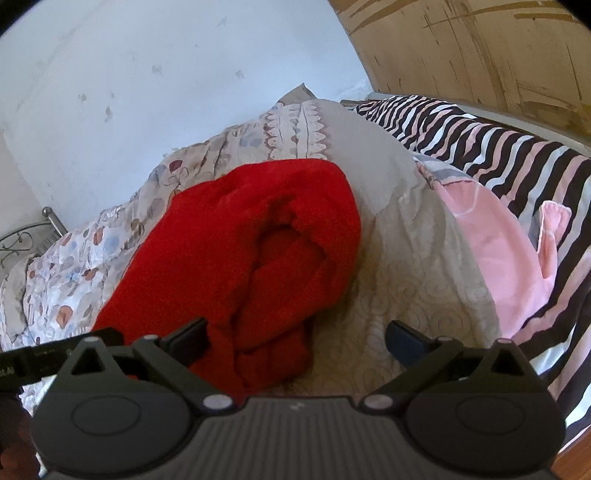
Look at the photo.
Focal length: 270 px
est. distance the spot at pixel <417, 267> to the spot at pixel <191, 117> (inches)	59.3
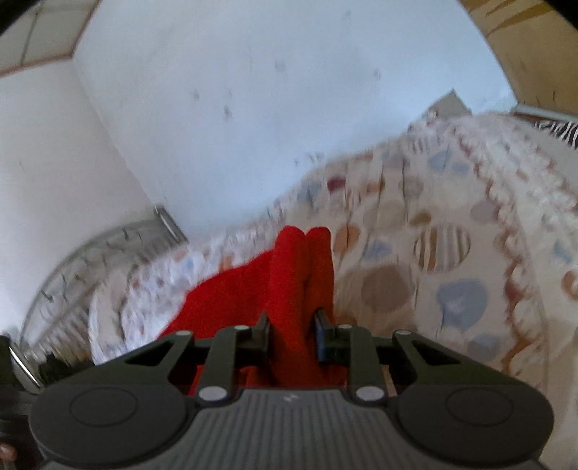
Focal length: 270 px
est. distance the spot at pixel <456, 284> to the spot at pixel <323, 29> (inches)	51.0
